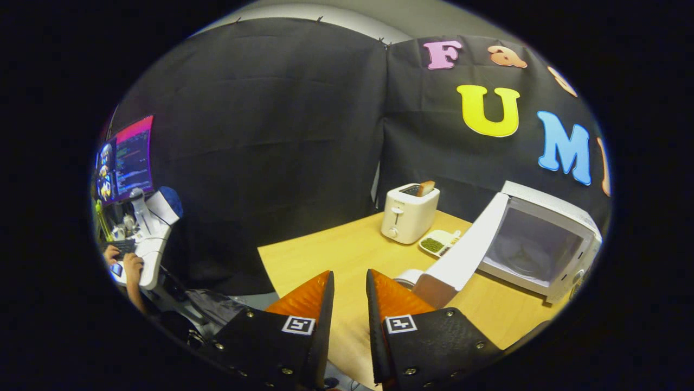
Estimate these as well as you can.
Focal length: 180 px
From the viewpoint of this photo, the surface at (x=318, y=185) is 87.7 cm away.
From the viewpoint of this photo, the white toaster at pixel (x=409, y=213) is 48.5 cm away.
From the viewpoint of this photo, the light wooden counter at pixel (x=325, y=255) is 46.6 cm away.
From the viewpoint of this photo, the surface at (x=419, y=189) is 52.9 cm away.
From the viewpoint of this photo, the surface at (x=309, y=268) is 41.1 cm away.
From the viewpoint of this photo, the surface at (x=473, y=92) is 53.1 cm away.
